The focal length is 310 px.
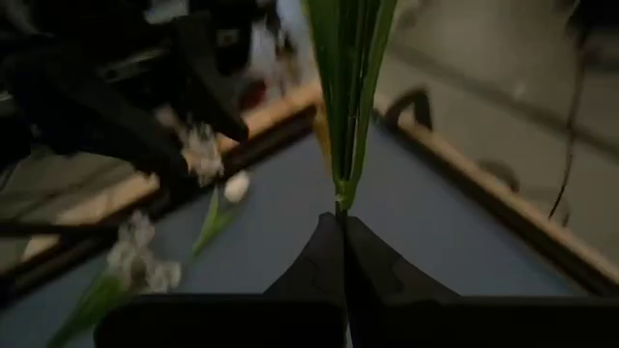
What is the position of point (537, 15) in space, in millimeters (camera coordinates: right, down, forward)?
(1521, -1083, 2102)

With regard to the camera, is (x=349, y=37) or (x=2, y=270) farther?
(x=2, y=270)

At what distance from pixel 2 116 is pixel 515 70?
2.211 meters

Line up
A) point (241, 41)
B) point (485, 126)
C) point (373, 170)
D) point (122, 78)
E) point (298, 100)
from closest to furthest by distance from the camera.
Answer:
1. point (122, 78)
2. point (241, 41)
3. point (373, 170)
4. point (298, 100)
5. point (485, 126)

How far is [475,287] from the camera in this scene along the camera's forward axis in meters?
0.330

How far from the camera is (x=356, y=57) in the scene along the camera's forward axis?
0.087 meters

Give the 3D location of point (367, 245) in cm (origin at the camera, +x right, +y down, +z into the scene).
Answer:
(1.4, 1.8, 8.1)

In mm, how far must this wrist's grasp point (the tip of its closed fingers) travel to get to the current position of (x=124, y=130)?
108

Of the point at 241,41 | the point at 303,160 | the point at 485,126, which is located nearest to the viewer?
the point at 241,41

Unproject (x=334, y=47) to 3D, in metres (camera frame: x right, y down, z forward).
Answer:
(0.006, -0.035, 0.086)

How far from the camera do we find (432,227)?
391 millimetres

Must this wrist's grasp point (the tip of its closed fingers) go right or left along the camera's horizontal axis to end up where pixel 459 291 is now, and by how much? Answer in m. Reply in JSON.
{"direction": "right", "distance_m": 0.146}

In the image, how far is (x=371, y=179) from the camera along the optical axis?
0.472 metres

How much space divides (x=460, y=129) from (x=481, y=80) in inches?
17.09

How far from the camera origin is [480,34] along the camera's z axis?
216.1 cm

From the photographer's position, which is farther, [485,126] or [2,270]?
[485,126]

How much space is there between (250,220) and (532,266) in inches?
14.38

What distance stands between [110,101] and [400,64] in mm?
2320

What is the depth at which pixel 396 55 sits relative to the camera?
2301 mm

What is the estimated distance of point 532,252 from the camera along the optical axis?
0.336m

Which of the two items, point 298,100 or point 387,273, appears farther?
point 298,100

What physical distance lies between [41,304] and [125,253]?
19.8 cm

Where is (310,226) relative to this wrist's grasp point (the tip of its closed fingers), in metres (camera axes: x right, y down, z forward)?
(-0.013, 0.054, 0.338)

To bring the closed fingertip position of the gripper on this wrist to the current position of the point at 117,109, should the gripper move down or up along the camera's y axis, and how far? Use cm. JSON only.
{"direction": "up", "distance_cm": 4.9}

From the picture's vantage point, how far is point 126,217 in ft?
1.862

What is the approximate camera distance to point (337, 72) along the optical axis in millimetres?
89

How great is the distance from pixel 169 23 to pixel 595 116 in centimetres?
188.4
